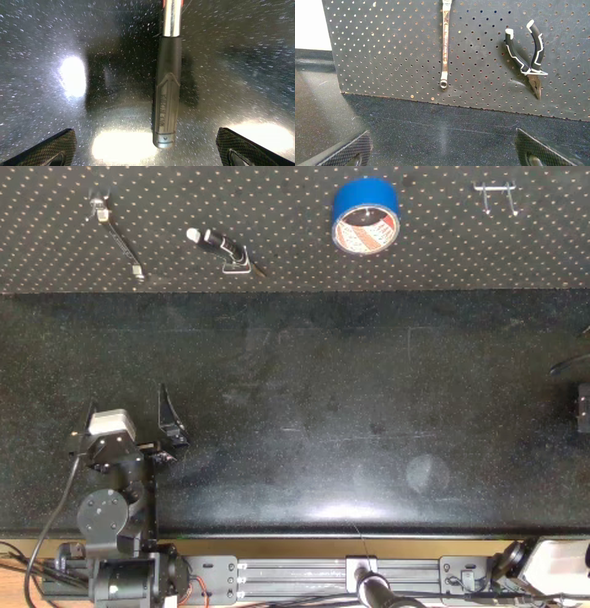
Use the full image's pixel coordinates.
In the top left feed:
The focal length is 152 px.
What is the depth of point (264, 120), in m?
0.12
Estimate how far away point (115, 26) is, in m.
0.09
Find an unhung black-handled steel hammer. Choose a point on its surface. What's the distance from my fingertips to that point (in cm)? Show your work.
Where the fingertips would meet: at (147, 130), depth ≈ 9.9 cm
Unhung black-handled steel hammer: at (166, 92), depth ≈ 9.7 cm
Forward = object depth − fingertip depth = 9.7 − 9.9 = -0.2 cm
Right of the fingertips ≈ 1.2 cm
Down from the fingertips ≈ -2.5 cm
Total distance = √(forward² + right² + down²) = √((-0.2)² + 1.2² + (-2.5)²) = 2.8 cm
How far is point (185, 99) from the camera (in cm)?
11.0
